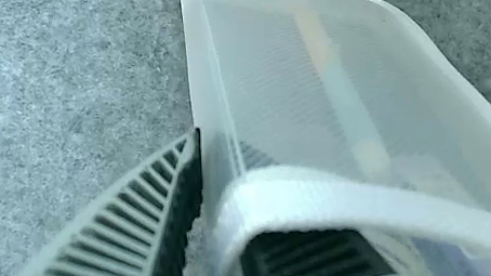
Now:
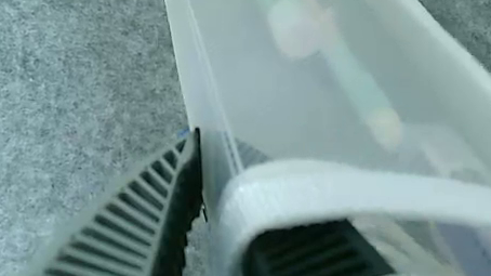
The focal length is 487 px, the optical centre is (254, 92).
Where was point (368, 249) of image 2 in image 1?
on the gripper
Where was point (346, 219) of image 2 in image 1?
on the gripper
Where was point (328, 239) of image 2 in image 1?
on the gripper
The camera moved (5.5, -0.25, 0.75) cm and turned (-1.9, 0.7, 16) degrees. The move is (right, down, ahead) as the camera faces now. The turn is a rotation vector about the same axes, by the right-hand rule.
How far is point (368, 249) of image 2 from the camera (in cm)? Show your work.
Match in image 1: it moves with the camera, so can't triangulate
Estimated depth ≈ 7.2 cm
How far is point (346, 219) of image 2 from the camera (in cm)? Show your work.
Match in image 1: it moves with the camera, so can't triangulate
Estimated depth ≈ 8.0 cm
